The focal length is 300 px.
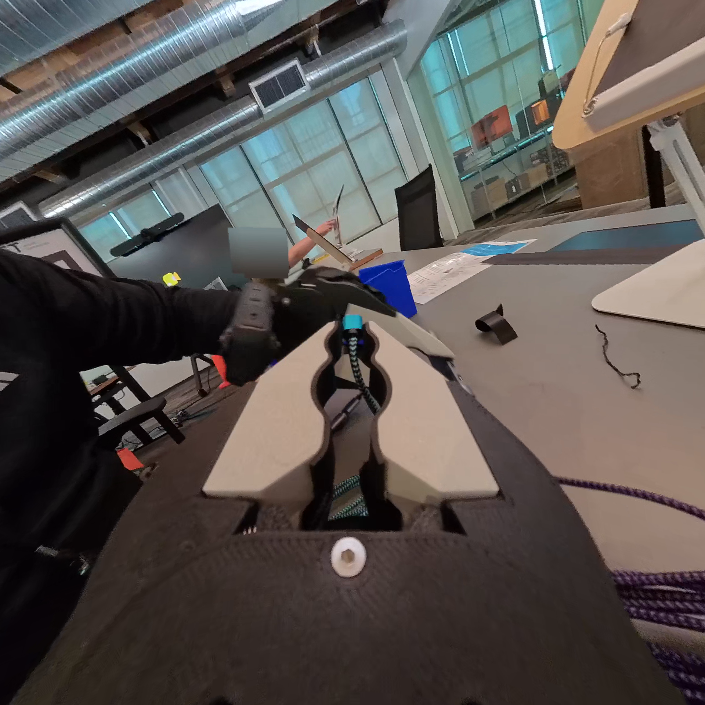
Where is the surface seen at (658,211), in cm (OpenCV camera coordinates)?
(46.4, -21.4, 44.9)

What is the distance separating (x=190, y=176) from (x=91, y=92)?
6.204 feet

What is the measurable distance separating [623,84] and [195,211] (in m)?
5.26

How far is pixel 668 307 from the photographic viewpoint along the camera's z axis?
25.7 centimetres

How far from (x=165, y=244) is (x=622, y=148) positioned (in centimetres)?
449.8

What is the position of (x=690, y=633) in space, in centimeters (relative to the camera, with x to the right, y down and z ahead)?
(12.4, 10.3, 10.9)

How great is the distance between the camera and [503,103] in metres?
4.48

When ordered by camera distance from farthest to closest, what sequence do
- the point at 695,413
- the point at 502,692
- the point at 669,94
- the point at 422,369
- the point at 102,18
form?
the point at 102,18
the point at 669,94
the point at 695,413
the point at 422,369
the point at 502,692

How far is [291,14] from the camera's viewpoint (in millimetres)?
2649

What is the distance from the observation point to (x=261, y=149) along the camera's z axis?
14.990ft

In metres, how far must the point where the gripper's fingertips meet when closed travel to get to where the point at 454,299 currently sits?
0.44

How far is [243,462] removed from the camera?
6.9 centimetres

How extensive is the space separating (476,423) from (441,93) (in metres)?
6.02

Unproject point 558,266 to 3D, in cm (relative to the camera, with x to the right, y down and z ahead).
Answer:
(31.2, -13.0, 44.7)

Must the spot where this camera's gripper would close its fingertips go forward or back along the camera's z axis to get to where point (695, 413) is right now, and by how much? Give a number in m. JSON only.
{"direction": "forward", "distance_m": 0.022}

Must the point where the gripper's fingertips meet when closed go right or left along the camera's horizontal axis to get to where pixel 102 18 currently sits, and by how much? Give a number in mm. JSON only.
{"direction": "left", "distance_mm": 1671}

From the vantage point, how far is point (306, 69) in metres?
3.74

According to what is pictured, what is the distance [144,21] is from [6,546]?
161.72 inches

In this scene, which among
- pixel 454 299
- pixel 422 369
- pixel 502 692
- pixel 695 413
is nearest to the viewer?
pixel 502 692

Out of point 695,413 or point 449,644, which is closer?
point 449,644

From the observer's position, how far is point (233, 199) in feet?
15.32

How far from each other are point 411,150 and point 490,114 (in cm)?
122.2

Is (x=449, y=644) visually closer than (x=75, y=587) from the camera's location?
Yes

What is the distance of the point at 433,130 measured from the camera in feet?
14.99

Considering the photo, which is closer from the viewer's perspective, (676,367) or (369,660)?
(369,660)

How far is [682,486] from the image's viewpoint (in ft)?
0.48

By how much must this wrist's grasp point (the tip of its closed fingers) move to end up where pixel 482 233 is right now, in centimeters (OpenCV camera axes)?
(191.9, -174.2, 420.9)
